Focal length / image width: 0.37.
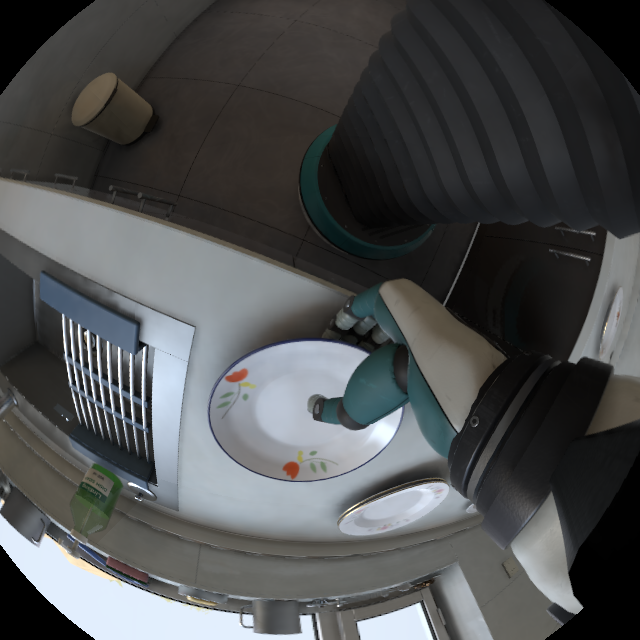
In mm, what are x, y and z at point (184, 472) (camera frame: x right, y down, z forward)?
(-211, 237, 270)

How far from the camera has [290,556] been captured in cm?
35.8

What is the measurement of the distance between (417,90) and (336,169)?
477mm

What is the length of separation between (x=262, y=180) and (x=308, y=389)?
912 mm

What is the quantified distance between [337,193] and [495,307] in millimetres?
714

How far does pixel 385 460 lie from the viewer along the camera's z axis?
0.301 m

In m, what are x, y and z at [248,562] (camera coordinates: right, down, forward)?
(-0.162, 0.550, 0.311)

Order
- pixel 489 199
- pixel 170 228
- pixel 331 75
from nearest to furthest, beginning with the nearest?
pixel 170 228 < pixel 489 199 < pixel 331 75

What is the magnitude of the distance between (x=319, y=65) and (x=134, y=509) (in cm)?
171.8

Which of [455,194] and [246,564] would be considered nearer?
[455,194]

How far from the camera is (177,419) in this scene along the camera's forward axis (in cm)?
23.0

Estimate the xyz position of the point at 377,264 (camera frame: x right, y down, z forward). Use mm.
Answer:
(258, -249, 1014)

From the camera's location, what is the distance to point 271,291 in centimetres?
19.9

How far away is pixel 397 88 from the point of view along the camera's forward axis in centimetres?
19.8

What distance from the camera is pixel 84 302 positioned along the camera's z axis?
16.2 centimetres

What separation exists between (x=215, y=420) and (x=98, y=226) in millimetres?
236

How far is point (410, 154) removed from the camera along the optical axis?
0.872ft

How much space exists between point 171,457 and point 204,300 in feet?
0.823

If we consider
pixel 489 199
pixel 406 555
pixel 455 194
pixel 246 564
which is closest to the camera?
pixel 489 199

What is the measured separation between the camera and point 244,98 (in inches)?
26.61

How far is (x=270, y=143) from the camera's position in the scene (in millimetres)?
779

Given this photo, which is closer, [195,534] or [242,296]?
[242,296]

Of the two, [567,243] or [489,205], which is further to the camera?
[567,243]
